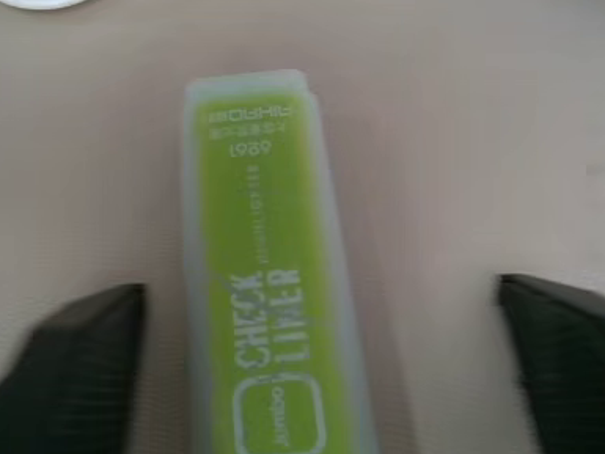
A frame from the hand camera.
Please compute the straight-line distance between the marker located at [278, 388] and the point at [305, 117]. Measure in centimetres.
5
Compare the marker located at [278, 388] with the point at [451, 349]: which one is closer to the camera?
marker located at [278, 388]
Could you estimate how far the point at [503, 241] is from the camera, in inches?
4
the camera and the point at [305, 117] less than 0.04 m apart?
No.
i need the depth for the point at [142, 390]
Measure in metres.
0.10
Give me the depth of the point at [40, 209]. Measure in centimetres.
11
